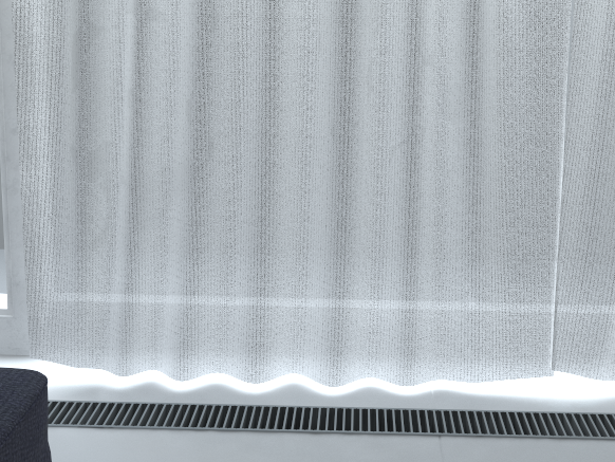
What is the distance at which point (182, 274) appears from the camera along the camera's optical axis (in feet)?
6.48

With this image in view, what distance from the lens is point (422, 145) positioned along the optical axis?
1.88m

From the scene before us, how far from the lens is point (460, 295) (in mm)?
1965

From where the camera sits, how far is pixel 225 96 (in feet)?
6.21

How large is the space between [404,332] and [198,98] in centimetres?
65

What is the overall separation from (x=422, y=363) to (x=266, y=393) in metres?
0.34

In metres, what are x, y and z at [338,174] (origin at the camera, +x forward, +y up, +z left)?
(1.88, 0.11, -0.06)

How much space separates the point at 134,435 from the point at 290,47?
0.81 meters

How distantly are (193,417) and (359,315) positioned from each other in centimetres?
40

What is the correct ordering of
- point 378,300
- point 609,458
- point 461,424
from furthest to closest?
point 378,300 → point 461,424 → point 609,458

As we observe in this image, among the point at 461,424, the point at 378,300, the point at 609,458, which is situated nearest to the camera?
the point at 609,458

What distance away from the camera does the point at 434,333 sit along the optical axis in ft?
6.60

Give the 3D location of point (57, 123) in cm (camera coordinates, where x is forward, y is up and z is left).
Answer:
(194, 22, 51)

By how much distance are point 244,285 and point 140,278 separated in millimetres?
220

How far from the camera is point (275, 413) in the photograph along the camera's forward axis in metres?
1.94

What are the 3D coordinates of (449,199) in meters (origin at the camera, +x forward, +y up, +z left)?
(1.93, 0.07, -0.30)

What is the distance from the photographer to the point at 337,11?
1802 millimetres

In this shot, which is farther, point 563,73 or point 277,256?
point 277,256

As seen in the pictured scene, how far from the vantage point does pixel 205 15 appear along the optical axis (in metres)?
1.81

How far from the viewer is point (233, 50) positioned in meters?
1.88

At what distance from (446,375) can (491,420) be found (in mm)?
177

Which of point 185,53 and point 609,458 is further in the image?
point 185,53

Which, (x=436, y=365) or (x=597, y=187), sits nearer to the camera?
(x=597, y=187)
